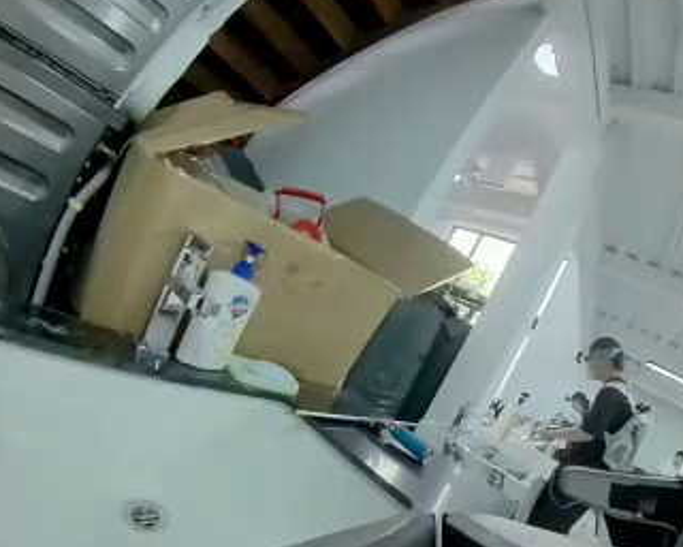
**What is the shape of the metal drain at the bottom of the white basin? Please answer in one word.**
Round

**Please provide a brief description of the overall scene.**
The tilted view shows a white basin in the foreground, with a pump bottle and an open cardboard box behind it. To the right, a person wearing a cap and dark clothing works at a table in a bright room with white walls. A window and ceiling lights are visible in the background.

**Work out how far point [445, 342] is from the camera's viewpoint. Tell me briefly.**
Depth: 6.1 ft.

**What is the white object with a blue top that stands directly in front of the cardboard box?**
A pump bottle

